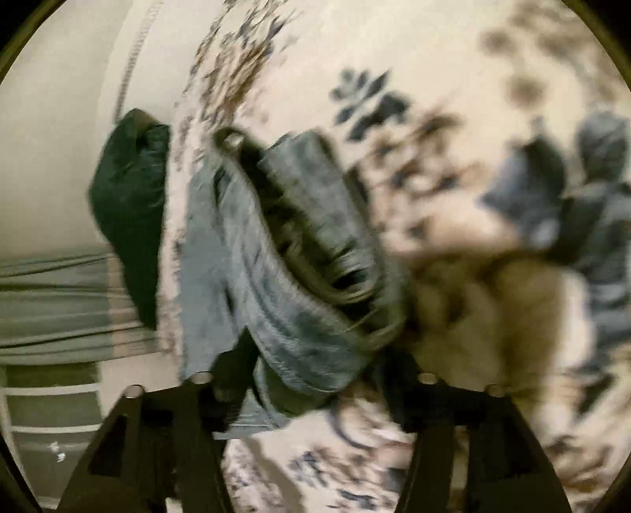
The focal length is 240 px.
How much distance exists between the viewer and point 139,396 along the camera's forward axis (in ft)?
0.18

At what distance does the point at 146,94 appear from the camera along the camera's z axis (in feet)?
2.20

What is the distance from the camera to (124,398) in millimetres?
51

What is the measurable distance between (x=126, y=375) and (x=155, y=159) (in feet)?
4.20

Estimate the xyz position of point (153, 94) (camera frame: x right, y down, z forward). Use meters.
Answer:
(-0.707, -0.764, 0.689)

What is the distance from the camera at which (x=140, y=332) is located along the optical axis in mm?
1265

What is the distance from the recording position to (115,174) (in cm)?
67.1

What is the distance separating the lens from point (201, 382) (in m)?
0.07

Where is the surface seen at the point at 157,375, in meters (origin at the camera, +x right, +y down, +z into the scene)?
(-0.997, 0.688, 1.202)

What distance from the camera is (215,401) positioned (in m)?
0.07

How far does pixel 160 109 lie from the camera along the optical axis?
75.6 cm

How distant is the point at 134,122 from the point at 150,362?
1.39m

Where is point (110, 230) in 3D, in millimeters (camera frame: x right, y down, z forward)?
(-717, -130, 627)

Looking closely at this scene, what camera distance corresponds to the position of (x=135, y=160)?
2.404 feet
